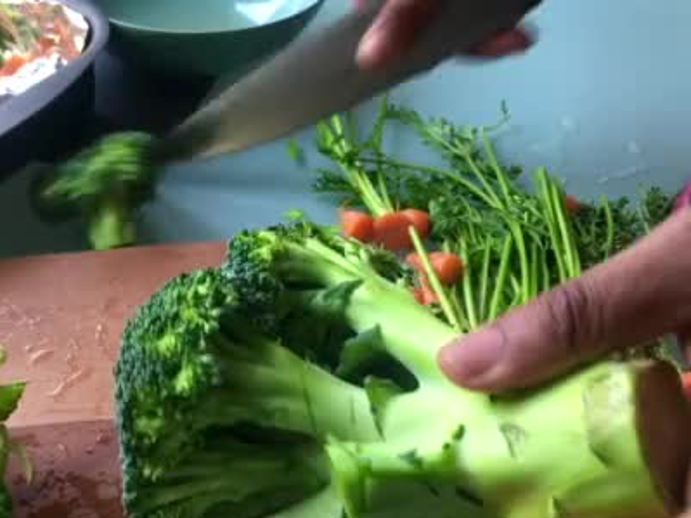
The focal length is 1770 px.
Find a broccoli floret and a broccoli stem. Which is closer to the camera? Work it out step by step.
Broccoli floret: at (103, 187), depth ≈ 65.6 cm
Broccoli stem: at (532, 439), depth ≈ 49.2 cm
Depths: 49.2 < 65.6
Closer: broccoli stem
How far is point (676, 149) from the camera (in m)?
0.70
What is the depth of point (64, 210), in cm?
66.6
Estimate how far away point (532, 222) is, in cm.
63.4
